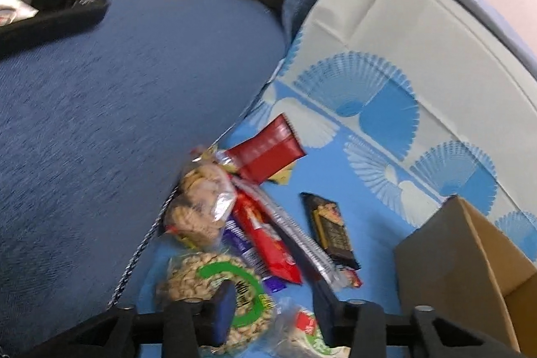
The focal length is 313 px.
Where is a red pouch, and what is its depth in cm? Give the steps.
Position in the image: (267, 150)
Endpoints: (239, 170), (294, 133)
Size in the image = sqrt((294 - 239)**2 + (170 - 133)**2) = 66 px
Actual size ~ 7.9 cm
Depth = focal length * actual size / size in the image = 313 * 7.9 / 66 = 37.5 cm
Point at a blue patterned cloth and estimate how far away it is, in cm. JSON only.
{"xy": [368, 166], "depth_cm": 60.9}
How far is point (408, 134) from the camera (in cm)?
60.7
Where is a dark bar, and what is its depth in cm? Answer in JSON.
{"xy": [330, 230], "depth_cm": 37.0}
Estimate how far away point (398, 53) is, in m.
0.537
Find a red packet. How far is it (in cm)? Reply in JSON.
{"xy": [267, 242], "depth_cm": 28.0}
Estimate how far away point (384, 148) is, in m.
0.625
